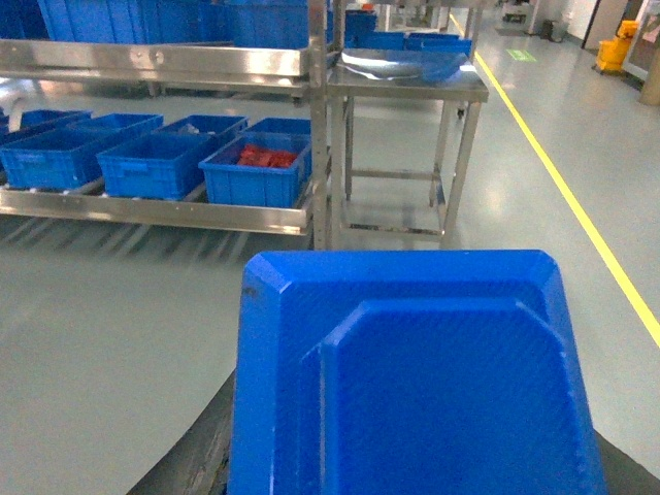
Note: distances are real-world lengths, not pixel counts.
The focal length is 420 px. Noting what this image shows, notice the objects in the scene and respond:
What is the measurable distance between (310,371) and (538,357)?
0.034 metres

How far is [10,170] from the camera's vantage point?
5.517 ft

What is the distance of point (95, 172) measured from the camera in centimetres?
181.0

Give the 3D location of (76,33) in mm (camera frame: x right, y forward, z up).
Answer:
(-846, 1333, 726)

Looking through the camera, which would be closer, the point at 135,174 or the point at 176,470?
the point at 176,470

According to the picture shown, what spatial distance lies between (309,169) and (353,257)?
70.70 inches

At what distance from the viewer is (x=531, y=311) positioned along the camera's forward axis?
61mm

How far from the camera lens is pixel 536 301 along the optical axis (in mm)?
65

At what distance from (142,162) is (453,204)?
1.222 m

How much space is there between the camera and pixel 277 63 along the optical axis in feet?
4.120

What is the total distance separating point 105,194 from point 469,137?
142.8cm

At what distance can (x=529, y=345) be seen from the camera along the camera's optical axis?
60mm

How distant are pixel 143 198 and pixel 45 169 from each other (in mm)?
426

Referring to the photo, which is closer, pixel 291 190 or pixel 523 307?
pixel 523 307

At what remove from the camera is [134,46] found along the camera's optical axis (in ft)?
4.153

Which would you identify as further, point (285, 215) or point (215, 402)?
point (285, 215)

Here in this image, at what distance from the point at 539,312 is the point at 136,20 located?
1.584 meters

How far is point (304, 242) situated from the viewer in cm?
201.9

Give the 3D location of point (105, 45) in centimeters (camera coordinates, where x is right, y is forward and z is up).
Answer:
(-71.8, 127.1, 65.4)

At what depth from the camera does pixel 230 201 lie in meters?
1.613

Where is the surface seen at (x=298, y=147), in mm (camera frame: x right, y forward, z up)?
(-191, 1933, 512)
